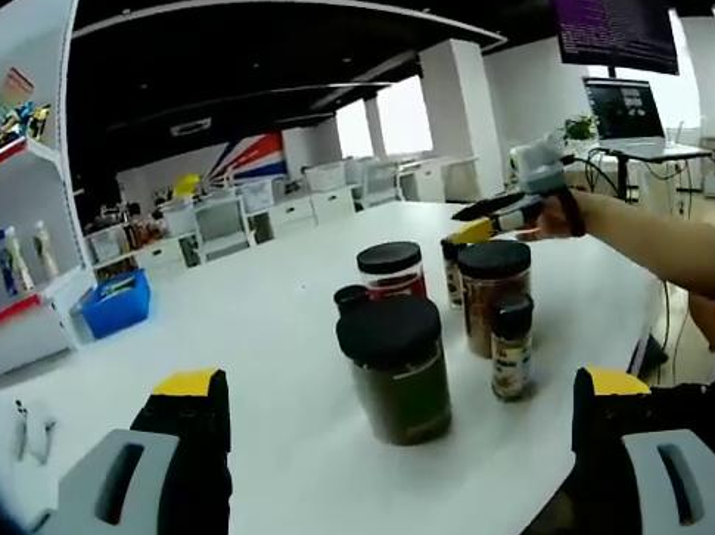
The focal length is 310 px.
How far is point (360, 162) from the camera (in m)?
2.880
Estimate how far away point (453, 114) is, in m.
4.350
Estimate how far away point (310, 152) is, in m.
6.360
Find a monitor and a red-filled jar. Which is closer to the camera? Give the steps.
Monitor: pixel (614, 21), depth ≈ 66.4 cm
Red-filled jar: pixel (391, 267), depth ≈ 36.9 cm
Depths: 36.9 < 66.4
Answer: red-filled jar
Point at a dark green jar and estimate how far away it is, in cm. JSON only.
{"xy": [391, 338], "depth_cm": 21.5}
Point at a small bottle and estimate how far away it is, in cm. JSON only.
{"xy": [512, 345], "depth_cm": 24.5}
